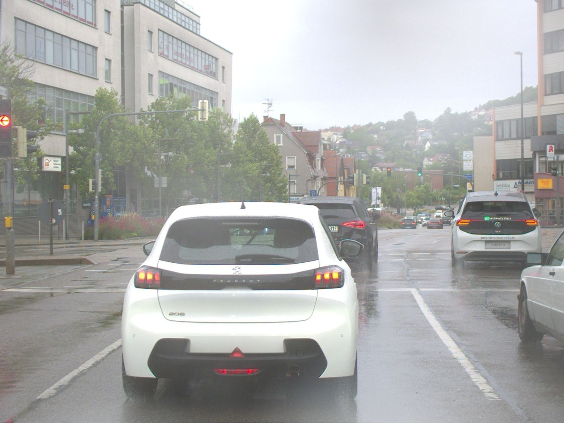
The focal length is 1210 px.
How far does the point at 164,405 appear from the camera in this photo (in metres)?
7.83

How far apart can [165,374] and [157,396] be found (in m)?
0.20

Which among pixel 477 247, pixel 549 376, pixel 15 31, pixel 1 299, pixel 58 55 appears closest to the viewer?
pixel 549 376

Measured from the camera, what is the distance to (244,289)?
7.98 meters

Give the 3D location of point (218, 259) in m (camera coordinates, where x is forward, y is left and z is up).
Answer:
(8.04, 0.42, -0.32)

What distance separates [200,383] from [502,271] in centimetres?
1565

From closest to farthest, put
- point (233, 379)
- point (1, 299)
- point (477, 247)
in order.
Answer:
point (233, 379) → point (1, 299) → point (477, 247)

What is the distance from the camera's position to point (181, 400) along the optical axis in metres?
7.87

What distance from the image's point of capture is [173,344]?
790 centimetres

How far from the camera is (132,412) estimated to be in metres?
8.14

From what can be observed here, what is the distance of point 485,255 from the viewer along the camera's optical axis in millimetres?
23112

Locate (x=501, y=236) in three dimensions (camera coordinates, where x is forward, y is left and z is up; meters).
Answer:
(23.05, -4.19, -0.48)

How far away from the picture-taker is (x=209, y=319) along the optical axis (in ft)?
26.3

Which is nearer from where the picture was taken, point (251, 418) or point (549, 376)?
point (251, 418)

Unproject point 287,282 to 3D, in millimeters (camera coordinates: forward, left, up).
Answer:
(7999, -34, -469)

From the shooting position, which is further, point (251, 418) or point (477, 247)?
point (477, 247)

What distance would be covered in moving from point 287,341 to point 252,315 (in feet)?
0.97

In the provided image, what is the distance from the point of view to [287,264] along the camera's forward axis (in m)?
7.98

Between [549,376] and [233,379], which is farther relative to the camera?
[549,376]

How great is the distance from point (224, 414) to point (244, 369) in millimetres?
317

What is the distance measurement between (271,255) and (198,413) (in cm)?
113

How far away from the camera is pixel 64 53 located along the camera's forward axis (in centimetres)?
7702

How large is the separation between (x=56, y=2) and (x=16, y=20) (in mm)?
7077
